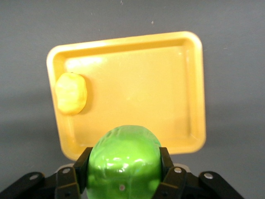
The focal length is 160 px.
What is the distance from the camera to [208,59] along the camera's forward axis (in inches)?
14.20

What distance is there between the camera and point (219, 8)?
345mm

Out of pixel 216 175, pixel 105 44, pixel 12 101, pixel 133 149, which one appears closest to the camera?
pixel 216 175

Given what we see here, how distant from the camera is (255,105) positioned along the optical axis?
1.225 ft

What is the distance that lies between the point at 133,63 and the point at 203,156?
0.284 metres

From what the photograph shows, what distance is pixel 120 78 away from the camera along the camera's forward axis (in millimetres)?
369

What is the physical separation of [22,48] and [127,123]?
29.8 centimetres

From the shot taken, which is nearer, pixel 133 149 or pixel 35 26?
pixel 133 149

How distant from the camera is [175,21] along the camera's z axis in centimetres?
35.1

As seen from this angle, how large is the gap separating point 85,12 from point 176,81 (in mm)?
255

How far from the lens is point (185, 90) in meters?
0.369

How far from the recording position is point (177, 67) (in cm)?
36.3

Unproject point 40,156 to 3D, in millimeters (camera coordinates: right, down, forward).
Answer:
(-236, 142, 403)

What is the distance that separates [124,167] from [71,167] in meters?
0.039

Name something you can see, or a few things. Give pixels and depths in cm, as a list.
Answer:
- apple (124,157): 11.9 cm

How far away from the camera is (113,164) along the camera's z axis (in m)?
0.116

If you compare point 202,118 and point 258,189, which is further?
point 258,189

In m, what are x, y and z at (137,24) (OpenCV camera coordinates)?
(0.010, -0.167, 0.354)
